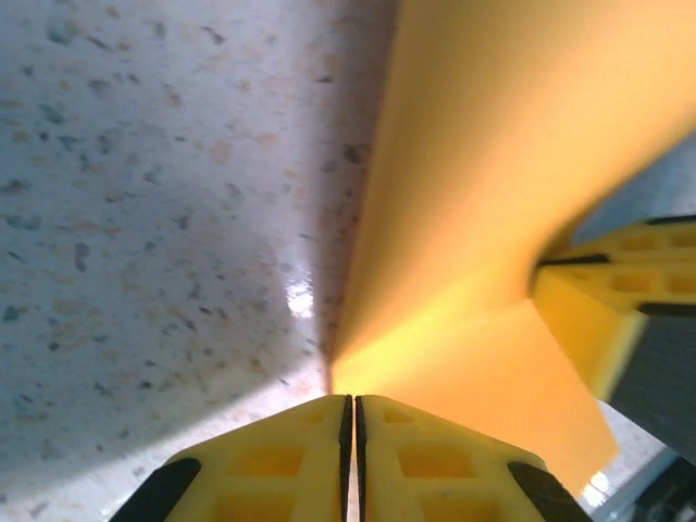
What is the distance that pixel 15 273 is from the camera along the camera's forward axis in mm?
66

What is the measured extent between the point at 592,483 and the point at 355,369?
234 mm

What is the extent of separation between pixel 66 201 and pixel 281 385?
60 millimetres

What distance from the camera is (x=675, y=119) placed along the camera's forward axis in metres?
0.156

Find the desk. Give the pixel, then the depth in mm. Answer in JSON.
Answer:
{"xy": [163, 196], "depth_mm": 74}

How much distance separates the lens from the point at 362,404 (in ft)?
0.270

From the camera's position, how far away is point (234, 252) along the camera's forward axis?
0.277 feet

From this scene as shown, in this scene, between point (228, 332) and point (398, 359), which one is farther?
point (398, 359)

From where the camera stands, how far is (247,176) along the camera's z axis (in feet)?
0.264

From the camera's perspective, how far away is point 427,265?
0.113 meters

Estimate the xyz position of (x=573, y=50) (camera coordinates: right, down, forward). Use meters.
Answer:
(0.058, -0.054, 0.108)

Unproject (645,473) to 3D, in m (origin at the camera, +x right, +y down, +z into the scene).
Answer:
(0.220, 0.157, 0.309)

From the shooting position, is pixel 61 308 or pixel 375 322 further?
pixel 375 322

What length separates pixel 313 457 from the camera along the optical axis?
6.4cm

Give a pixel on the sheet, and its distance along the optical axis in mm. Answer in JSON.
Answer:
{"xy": [511, 141], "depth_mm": 109}

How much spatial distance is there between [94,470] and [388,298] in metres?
0.074

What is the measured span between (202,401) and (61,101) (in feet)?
0.207

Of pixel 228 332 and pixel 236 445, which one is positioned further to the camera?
pixel 228 332

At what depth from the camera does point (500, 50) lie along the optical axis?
94 mm
